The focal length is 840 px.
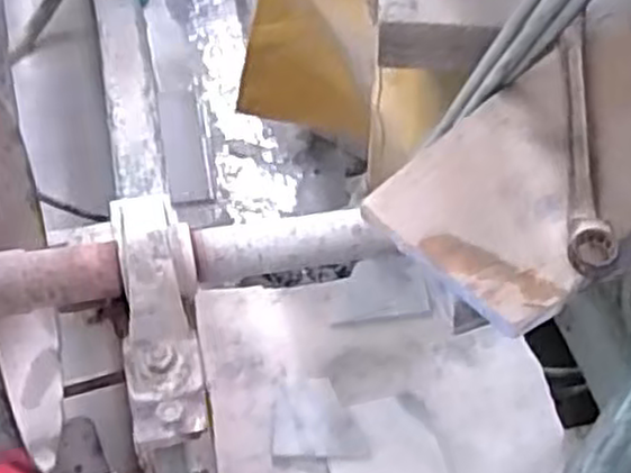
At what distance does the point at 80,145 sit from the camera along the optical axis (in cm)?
178.0

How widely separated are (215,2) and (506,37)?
1531 mm

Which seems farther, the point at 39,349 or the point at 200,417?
the point at 39,349

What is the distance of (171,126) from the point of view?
1.687 metres

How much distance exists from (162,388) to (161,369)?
0.043 ft

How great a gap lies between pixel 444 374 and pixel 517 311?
0.386m

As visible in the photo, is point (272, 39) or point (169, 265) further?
point (272, 39)

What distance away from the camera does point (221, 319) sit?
0.857m

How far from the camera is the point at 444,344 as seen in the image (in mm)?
838

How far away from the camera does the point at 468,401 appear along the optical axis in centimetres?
79.1

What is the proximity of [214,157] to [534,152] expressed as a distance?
1.215 m

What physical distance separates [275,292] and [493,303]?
47.0cm

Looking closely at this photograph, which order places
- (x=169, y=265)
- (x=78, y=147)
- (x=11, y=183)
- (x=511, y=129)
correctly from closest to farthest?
(x=511, y=129), (x=169, y=265), (x=11, y=183), (x=78, y=147)

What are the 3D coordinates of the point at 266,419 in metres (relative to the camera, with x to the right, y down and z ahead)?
(-0.045, 0.168, 0.775)

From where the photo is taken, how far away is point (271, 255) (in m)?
0.628

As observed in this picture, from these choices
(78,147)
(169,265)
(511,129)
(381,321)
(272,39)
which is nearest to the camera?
(511,129)

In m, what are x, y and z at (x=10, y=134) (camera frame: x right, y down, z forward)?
(-0.243, -0.082, 0.694)

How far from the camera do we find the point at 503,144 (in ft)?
1.674

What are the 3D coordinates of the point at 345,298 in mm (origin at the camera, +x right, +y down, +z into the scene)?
(32, 64, 875)

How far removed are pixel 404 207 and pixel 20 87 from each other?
1421mm

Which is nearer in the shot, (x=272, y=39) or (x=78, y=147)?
(x=272, y=39)

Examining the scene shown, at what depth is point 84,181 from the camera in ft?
5.759

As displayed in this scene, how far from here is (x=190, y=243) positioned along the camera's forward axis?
610 millimetres
